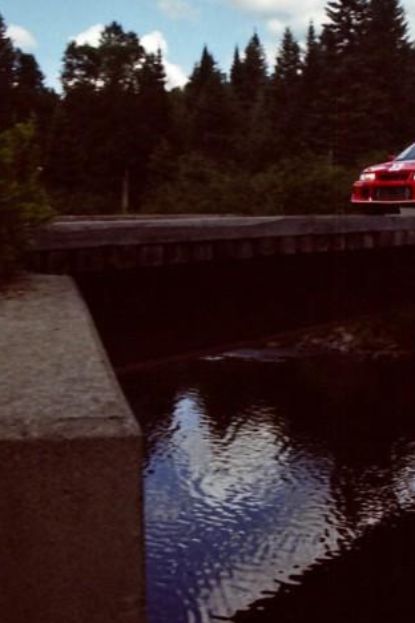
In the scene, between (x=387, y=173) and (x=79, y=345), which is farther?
(x=387, y=173)

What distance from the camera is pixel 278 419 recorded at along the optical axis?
20.2m

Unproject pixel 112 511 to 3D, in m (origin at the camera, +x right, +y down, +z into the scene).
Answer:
(-0.33, 0.70, 2.93)

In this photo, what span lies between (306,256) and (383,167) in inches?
231

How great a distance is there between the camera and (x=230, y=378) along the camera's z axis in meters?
24.1

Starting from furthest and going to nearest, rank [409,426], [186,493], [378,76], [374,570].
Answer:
[378,76] > [409,426] > [186,493] > [374,570]

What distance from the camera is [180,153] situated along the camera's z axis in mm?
69876

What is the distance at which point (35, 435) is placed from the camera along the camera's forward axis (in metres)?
2.94

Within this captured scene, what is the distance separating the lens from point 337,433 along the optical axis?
19.2 m

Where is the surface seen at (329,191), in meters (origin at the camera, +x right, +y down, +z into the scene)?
(4.94, -4.89, 33.10)

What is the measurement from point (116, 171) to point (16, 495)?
65.9 m

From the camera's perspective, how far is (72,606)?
2997 millimetres

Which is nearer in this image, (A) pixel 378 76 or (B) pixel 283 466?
(B) pixel 283 466

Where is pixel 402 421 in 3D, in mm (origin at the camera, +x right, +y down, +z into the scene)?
(4893, 2741, 20691)

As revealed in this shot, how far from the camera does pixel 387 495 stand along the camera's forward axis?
51.4 feet

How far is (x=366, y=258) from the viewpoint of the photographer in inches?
515

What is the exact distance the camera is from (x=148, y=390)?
2343 cm

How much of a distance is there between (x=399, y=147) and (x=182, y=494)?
2113 inches

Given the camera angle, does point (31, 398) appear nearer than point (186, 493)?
Yes

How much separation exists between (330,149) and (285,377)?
38.2m

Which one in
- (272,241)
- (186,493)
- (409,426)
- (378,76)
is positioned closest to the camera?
(272,241)

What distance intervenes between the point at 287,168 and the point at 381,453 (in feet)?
63.8

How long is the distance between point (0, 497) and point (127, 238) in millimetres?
6128
